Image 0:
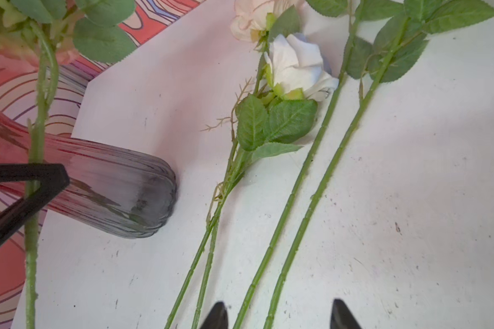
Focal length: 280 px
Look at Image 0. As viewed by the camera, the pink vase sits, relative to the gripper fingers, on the left.
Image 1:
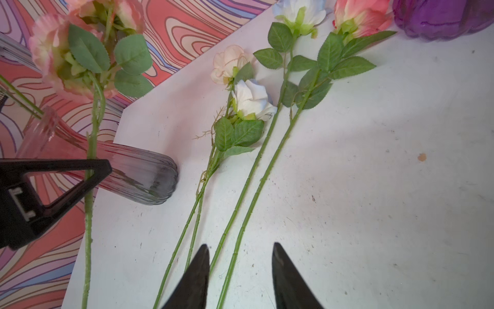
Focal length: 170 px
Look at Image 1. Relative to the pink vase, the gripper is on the right.
